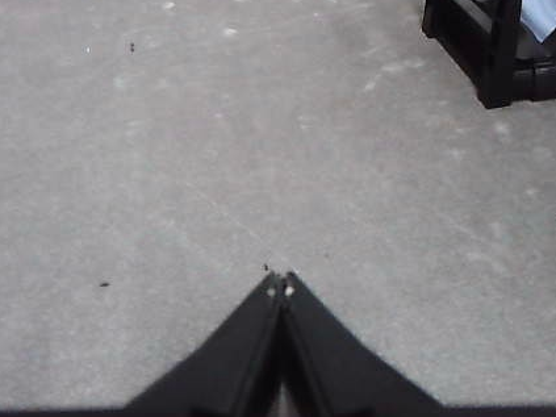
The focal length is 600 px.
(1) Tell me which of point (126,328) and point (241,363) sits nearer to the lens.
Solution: point (241,363)
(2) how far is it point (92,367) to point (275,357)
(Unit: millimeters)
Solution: roughly 145mm
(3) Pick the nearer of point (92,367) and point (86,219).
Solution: point (92,367)
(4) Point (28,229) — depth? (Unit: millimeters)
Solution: roughly 300mm
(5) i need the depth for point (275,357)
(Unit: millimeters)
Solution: roughly 116mm
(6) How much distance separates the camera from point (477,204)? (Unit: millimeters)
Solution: roughly 300mm
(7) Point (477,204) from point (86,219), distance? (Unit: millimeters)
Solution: roughly 197mm
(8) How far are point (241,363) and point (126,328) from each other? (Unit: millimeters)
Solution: roughly 172mm
